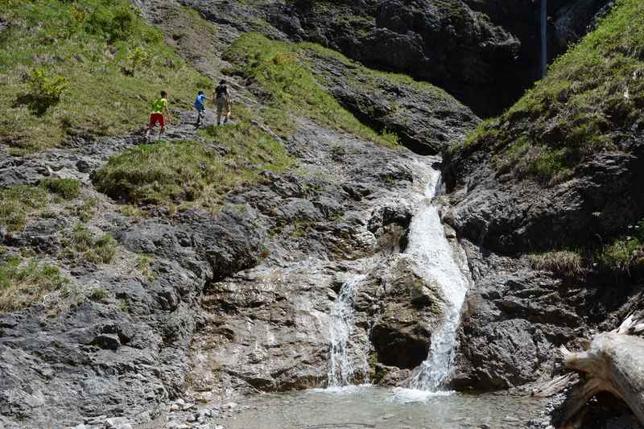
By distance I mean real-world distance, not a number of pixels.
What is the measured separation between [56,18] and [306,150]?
624 inches

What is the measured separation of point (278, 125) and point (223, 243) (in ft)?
41.6

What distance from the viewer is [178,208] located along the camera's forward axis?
680 inches

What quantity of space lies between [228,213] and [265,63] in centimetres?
2065

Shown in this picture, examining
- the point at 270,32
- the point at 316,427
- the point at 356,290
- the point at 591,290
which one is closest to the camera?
the point at 316,427

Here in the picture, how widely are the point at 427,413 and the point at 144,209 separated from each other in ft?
37.0

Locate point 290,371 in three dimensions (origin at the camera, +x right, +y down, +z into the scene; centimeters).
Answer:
(-89, 440, 1388)

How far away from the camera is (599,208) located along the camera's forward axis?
1514 cm

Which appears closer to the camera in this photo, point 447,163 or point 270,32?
point 447,163

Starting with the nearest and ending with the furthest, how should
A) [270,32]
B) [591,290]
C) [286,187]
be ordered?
[591,290], [286,187], [270,32]

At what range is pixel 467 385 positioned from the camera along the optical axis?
43.0 feet

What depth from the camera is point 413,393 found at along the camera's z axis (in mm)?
12977

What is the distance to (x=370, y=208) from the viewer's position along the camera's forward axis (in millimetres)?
22109

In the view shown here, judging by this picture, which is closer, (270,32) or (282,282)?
(282,282)

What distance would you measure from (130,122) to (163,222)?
24.3ft

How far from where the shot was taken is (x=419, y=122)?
36.6 metres

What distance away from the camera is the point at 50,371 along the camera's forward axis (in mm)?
10656

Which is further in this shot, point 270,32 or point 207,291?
point 270,32

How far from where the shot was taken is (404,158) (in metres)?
29.4

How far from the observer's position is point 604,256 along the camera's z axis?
46.4 feet

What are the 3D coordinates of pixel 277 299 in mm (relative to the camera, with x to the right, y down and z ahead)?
(-1432, 2736, 15875)

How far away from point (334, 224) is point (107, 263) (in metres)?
9.09

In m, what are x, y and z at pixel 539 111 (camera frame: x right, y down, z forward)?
(8.62, -4.08, 19.59)
